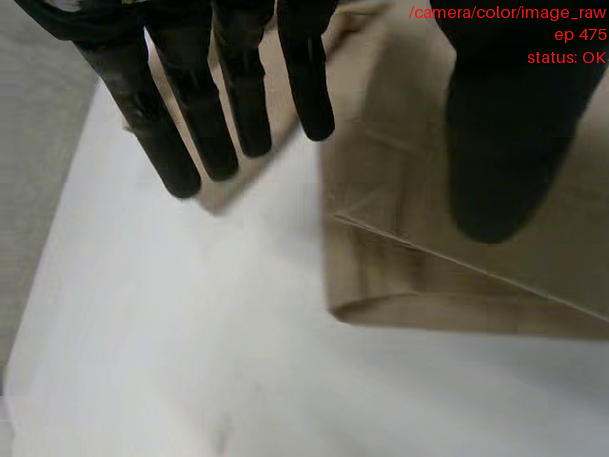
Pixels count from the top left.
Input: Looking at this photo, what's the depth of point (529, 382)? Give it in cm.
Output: 15.1cm
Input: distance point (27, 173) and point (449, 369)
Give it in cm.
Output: 71.0cm
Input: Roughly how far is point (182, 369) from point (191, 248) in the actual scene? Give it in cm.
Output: 10.3cm
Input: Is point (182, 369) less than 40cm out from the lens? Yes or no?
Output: yes
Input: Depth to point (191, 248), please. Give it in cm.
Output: 33.7cm
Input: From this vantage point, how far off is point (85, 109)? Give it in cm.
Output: 65.5cm
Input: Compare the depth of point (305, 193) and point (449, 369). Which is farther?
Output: point (305, 193)
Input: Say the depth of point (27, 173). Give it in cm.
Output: 61.6cm
